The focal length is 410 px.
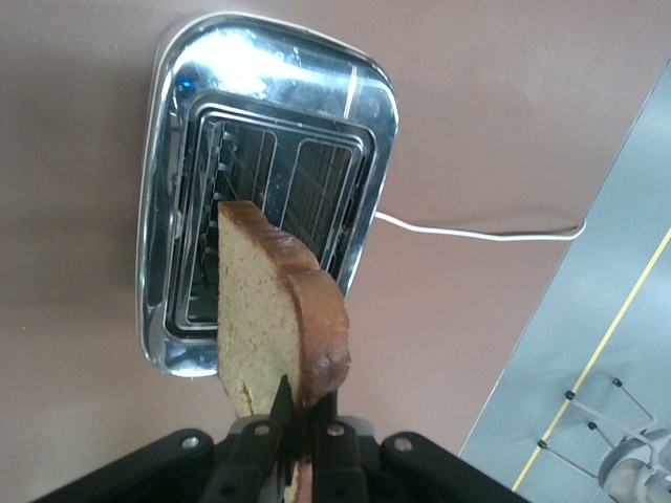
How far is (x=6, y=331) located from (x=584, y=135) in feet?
2.528

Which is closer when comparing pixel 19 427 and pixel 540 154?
pixel 19 427

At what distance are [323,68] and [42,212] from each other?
310mm

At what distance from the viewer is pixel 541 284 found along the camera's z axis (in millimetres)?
724

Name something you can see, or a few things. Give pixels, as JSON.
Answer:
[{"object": "white cord", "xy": [476, 235]}]

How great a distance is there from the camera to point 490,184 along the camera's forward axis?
0.571 m

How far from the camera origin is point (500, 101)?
1.679 ft

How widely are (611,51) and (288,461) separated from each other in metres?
0.654

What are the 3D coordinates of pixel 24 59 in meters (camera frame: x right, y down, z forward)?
(-0.250, -0.155, 0.321)

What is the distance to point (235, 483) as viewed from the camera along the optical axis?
0.089 m

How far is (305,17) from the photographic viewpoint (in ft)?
1.257

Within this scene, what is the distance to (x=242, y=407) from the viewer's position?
211mm

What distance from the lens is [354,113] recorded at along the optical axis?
0.254m

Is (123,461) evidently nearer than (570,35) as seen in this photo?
Yes

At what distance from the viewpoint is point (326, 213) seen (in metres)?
0.298

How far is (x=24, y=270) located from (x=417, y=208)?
446mm

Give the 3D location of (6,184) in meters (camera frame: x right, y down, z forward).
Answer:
(-0.293, -0.060, 0.355)

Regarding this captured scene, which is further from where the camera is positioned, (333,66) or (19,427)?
(19,427)
